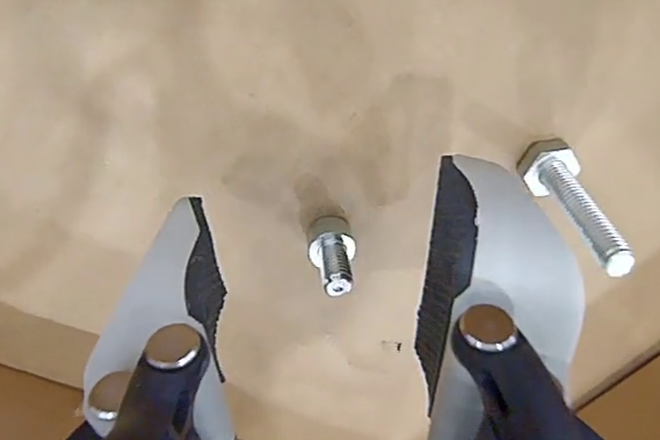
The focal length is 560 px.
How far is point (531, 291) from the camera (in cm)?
9.3
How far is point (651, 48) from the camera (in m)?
0.130
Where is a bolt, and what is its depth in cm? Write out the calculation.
Position in the image: (331, 254)
Edges: (331, 214), (331, 296)
Span in pixels = 296 - 214 = 82 px
Real span ≈ 2.1 cm
Distance = focal length · real span / span in pixels = 560 · 2.1 / 82 = 14.3 cm
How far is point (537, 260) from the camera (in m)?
0.094
